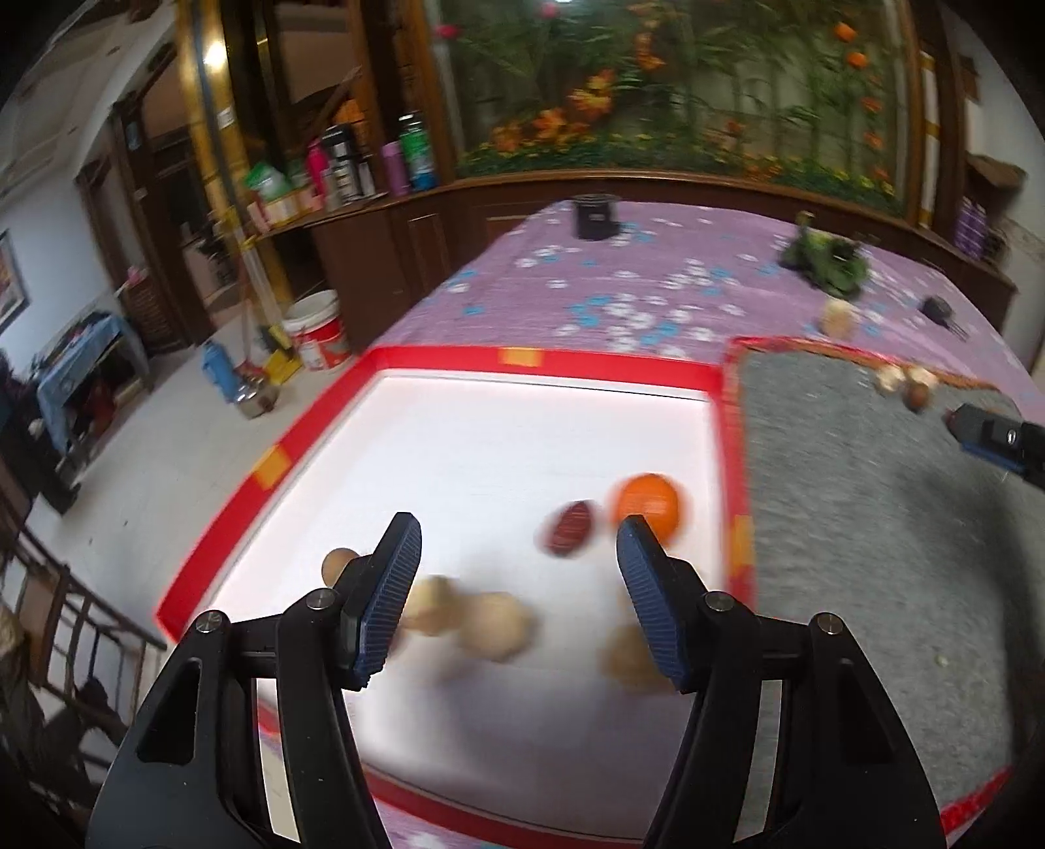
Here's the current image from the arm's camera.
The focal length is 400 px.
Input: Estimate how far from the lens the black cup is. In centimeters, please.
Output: It's 50.0 centimeters away.
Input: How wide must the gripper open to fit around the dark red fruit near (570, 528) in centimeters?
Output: Looks like 1.8 centimeters.
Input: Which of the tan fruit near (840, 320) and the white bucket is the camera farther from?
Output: The white bucket is farther.
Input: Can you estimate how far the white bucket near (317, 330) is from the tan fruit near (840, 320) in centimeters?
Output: Around 192.1 centimeters.
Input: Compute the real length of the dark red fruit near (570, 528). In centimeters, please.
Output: Best guess, 2.9 centimeters.
